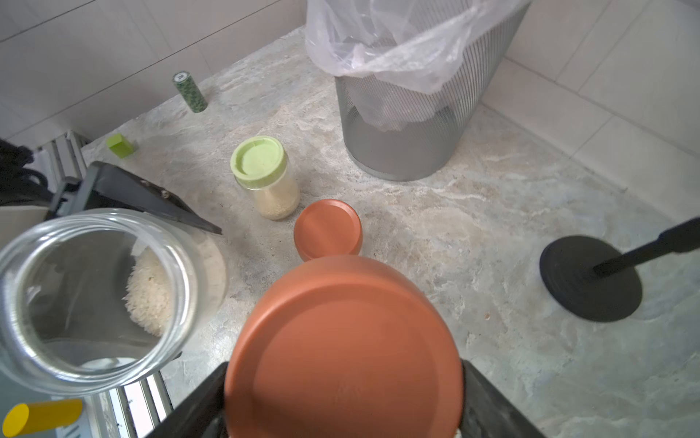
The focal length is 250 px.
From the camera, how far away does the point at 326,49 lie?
272 mm

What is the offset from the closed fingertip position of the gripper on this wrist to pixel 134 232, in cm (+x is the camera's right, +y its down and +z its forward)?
(-14.0, -5.1, 7.2)

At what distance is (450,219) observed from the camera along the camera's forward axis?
40.7 centimetres

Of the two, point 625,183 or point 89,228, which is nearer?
point 89,228

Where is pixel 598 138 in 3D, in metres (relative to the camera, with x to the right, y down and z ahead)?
(0.422, -0.143, 0.398)

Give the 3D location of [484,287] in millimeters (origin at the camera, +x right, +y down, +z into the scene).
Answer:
(212, 75, 356)

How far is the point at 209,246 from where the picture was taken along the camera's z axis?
0.677 feet

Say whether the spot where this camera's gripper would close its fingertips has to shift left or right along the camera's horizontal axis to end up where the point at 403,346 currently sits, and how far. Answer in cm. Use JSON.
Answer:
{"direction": "right", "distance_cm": 2.0}

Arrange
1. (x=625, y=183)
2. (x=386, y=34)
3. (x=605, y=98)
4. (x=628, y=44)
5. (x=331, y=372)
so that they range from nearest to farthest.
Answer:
(x=331, y=372) < (x=386, y=34) < (x=628, y=44) < (x=605, y=98) < (x=625, y=183)

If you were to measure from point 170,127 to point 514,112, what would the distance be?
73.9 cm

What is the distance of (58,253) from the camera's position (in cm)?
16.3

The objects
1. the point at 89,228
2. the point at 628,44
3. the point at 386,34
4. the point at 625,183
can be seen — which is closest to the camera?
the point at 89,228

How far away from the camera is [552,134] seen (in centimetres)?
44.6

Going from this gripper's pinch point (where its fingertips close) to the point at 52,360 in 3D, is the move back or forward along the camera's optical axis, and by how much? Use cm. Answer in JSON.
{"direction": "forward", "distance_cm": 6.3}

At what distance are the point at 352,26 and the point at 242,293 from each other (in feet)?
1.161

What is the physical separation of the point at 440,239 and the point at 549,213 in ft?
0.596

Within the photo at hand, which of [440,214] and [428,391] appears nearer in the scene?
[428,391]

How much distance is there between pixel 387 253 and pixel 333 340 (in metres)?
0.324

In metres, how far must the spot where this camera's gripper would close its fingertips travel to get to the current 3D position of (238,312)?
0.324

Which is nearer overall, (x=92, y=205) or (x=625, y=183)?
(x=92, y=205)

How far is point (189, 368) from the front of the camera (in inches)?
13.59

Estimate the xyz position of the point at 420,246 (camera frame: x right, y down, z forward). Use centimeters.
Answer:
(13.0, 2.2, 39.2)

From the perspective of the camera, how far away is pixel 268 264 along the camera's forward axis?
40.2 centimetres

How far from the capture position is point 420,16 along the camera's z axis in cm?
20.8

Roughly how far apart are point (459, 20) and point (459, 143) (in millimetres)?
311

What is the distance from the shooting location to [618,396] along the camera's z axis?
0.291 m

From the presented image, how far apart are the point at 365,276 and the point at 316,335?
0.023 meters
